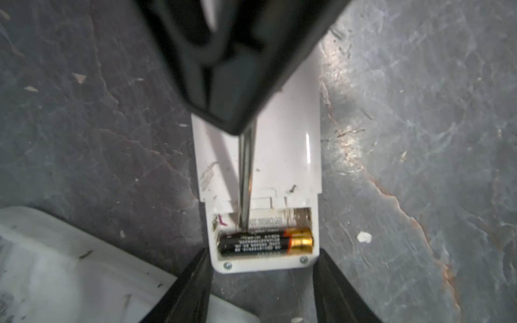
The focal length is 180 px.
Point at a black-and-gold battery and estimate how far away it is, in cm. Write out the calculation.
Location: (291, 241)
Edges: (218, 242), (312, 240)
Size in the image = sqrt((312 - 218)**2 + (242 - 240)**2) = 94 px
Real size ~ 4.4 cm
Distance = focal length * real size / size in the image = 180 * 4.4 / 94 = 8.4 cm
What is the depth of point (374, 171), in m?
0.10
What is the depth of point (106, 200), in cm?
9.5
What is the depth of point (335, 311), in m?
0.07
